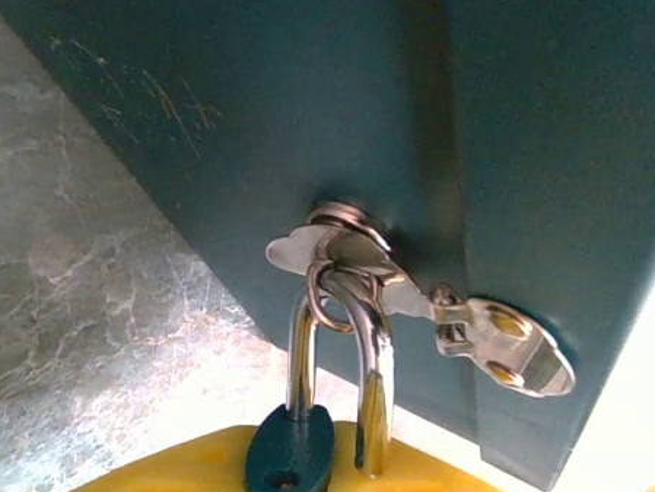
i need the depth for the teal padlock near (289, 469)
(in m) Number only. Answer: 0.072
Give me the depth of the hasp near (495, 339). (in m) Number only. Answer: 0.067
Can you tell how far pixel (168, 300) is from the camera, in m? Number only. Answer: 0.113
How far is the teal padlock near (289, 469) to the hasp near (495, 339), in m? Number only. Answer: 0.030
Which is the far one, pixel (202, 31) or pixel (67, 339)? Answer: pixel (67, 339)
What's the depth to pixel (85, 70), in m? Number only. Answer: 0.064
